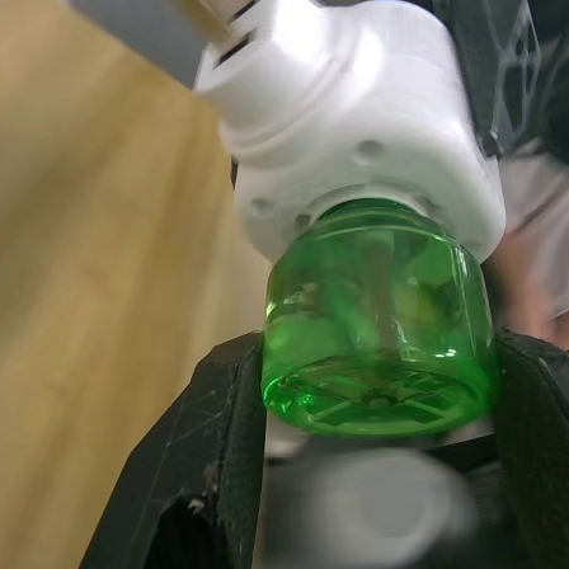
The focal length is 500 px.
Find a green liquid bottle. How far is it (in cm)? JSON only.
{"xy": [380, 330], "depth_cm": 7.5}
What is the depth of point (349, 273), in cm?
8.0
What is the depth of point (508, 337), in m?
0.086
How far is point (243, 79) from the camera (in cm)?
8.2
